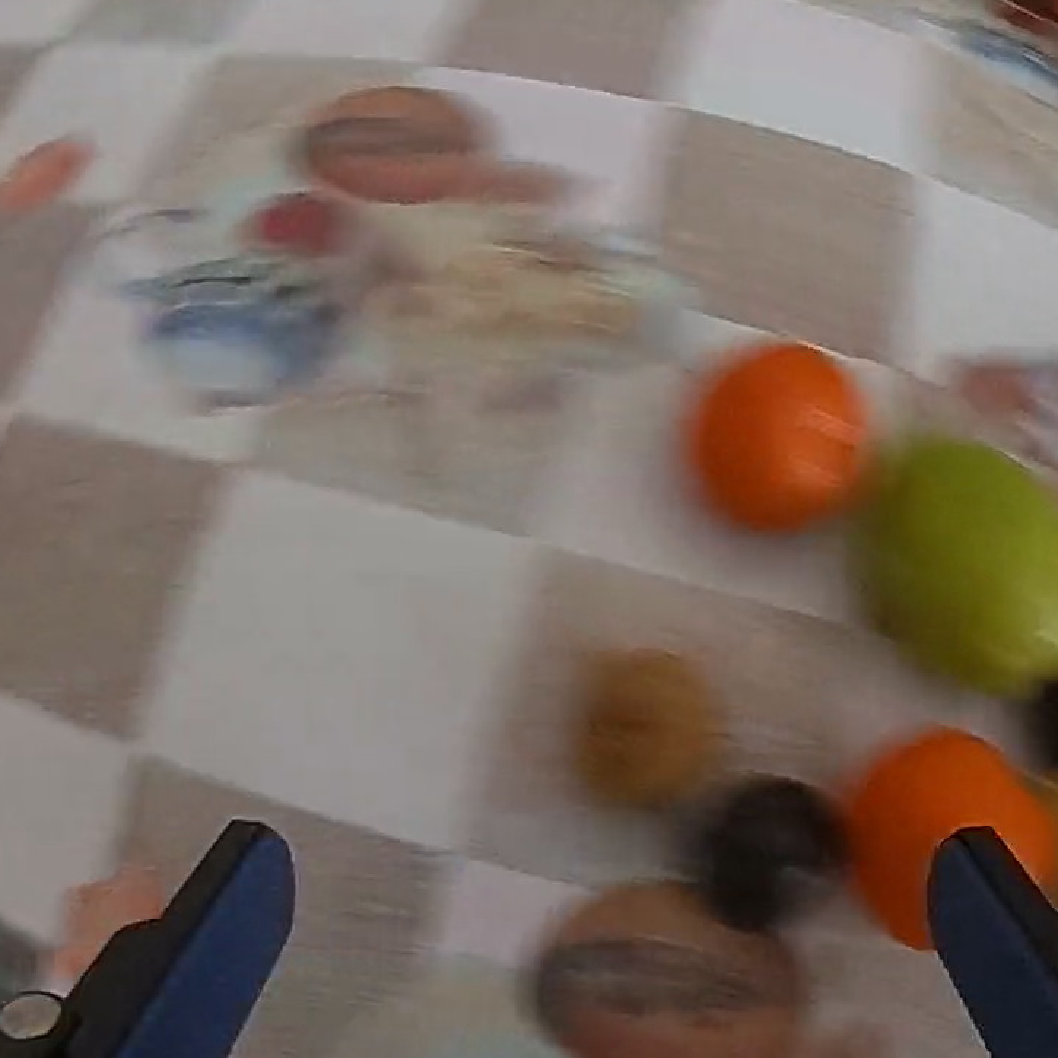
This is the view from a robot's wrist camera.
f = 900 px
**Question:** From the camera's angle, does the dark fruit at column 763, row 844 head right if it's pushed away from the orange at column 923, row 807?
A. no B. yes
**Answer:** A.

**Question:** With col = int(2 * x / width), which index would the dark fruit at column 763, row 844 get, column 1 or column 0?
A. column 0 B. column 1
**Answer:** B.

